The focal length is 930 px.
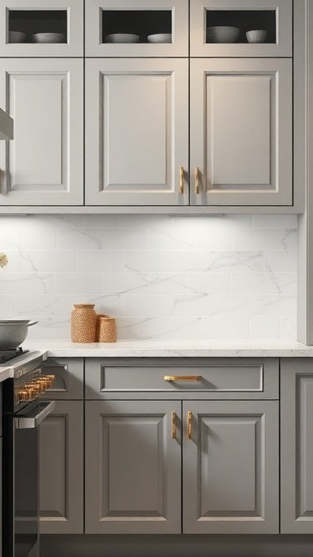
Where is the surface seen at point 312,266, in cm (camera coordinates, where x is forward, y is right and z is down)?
(428, 72, -6)

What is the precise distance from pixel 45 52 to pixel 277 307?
66.7 inches

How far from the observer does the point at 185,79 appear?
436 centimetres

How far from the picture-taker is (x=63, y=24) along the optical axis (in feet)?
14.7

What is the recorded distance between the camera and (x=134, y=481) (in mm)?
4143

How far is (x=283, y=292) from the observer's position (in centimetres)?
474

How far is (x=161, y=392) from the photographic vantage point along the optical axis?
4153mm

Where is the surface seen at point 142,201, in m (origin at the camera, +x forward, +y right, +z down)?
(4.37, -0.07, -0.36)

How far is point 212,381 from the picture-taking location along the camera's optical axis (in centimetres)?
415

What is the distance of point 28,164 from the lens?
14.4 ft

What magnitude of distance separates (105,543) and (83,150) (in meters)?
1.79

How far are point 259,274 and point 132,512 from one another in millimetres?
1369

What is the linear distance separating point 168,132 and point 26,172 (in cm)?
69

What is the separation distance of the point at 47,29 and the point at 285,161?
1308mm

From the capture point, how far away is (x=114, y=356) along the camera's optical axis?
4127 millimetres

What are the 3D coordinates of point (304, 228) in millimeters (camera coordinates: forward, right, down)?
(4343, 689, -234)

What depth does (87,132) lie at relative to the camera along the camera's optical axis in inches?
172

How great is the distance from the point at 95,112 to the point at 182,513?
1868mm
